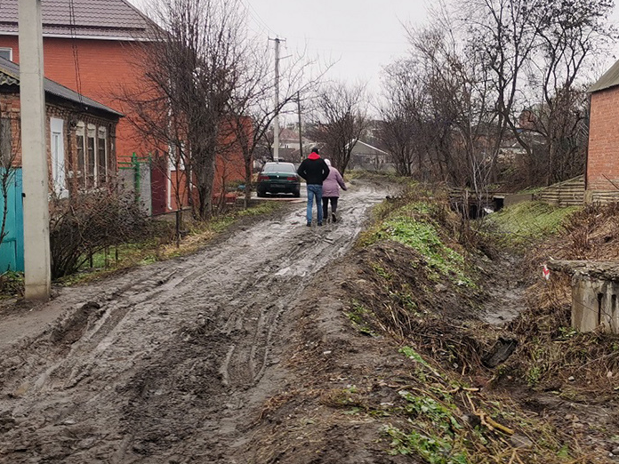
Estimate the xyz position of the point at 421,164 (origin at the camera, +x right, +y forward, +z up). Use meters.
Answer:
(6.03, 45.82, 3.63)

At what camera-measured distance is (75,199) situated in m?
13.9

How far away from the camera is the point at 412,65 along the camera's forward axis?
1943 inches

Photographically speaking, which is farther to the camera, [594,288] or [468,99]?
[468,99]

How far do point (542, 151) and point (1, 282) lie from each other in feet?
88.8

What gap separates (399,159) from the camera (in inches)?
2271

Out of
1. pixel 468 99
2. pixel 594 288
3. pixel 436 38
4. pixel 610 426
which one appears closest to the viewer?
pixel 610 426

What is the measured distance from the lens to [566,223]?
18.8m

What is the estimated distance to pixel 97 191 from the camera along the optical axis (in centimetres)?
1511

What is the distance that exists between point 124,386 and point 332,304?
9.19ft

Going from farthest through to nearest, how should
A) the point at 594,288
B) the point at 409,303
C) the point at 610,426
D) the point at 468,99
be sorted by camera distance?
the point at 468,99 → the point at 409,303 → the point at 594,288 → the point at 610,426

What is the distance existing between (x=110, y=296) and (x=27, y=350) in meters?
2.83

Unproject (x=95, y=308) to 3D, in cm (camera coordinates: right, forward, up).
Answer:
(-254, 1030, -92)

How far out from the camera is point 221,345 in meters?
8.59

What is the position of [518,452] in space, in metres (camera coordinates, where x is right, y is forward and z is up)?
(1.37, 5.47, -1.45)

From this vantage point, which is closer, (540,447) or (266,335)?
(540,447)

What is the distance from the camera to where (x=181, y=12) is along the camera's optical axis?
22750mm

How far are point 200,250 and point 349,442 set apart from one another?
38.3 ft

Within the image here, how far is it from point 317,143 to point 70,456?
6357 cm

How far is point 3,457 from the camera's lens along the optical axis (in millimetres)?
5430

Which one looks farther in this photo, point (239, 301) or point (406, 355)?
point (239, 301)

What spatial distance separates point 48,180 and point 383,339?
6695 mm

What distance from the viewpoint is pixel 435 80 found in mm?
29174
